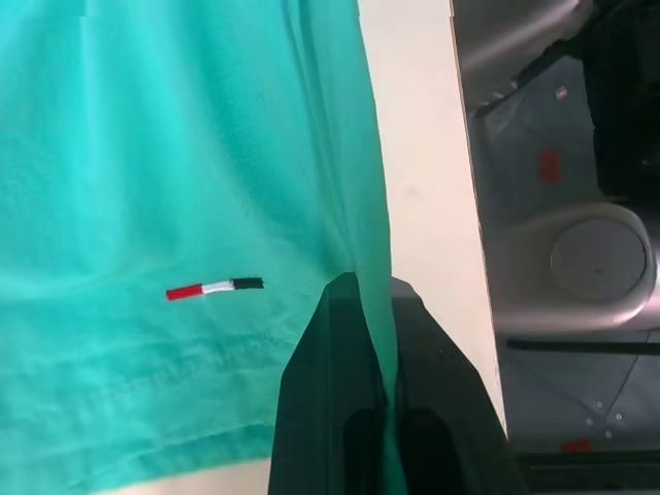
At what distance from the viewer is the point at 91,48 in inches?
5.46

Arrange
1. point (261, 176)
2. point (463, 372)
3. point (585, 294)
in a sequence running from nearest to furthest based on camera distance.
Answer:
1. point (463, 372)
2. point (261, 176)
3. point (585, 294)

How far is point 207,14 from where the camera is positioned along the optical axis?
121 millimetres

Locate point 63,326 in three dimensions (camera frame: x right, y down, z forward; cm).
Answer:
(-9.9, 2.9, 14.9)

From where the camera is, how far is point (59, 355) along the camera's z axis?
5.88 inches

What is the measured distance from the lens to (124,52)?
13.4 centimetres

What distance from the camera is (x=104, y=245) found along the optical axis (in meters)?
0.14

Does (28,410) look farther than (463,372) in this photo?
Yes

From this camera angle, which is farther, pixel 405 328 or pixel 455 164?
pixel 455 164

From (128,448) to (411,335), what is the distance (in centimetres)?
13.2

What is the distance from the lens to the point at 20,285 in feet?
0.48

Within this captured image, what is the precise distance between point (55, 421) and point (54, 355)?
0.03 metres

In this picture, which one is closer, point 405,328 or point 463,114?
point 405,328

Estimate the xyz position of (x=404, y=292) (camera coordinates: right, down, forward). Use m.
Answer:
(0.014, 0.008, 0.073)

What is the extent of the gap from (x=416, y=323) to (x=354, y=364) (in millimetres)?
14

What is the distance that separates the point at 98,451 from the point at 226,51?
0.483 ft

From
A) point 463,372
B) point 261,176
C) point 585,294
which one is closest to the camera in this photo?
point 463,372

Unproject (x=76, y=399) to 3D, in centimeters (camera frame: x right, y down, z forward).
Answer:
(-9.4, 5.6, 14.8)

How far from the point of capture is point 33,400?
14.9 cm

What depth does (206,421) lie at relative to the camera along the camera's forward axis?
5.49 inches

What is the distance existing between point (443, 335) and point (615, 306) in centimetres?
30.3

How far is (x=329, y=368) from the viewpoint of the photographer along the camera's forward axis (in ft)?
0.20

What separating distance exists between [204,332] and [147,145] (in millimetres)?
66
